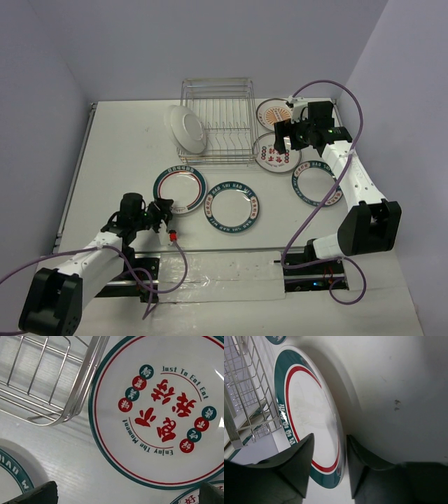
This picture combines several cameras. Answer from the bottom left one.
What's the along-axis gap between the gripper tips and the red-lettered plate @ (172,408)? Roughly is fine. Around 17 cm
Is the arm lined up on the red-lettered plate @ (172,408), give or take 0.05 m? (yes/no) No
